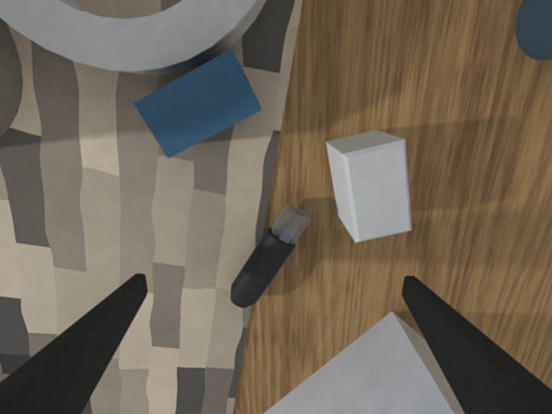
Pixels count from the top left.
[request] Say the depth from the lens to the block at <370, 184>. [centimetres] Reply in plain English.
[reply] The distance from the camera to the block at <370, 184> is 11 cm.
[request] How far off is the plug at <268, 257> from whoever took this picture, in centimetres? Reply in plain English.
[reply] From the lens, the plug at <268, 257> is about 14 cm away.
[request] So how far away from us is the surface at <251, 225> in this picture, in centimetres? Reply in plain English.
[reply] The depth of the surface at <251, 225> is 15 cm.
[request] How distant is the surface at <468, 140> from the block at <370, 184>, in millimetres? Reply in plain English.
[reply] The 3D distance between the block at <370, 184> and the surface at <468, 140> comes to 64 mm.
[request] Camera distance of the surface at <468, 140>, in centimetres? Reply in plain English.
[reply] From the lens, the surface at <468, 140> is about 14 cm away.
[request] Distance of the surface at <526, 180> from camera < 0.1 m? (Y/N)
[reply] N
